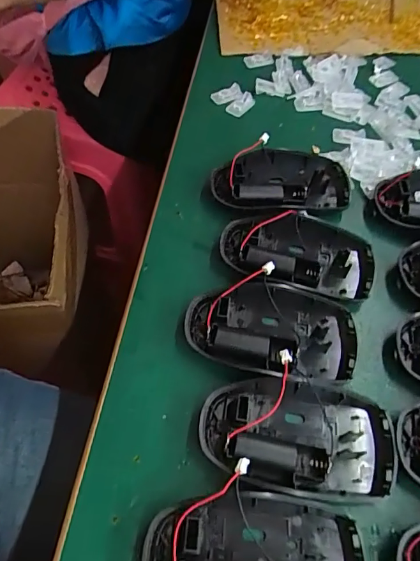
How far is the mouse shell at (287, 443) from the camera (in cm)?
23.6
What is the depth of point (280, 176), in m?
0.323
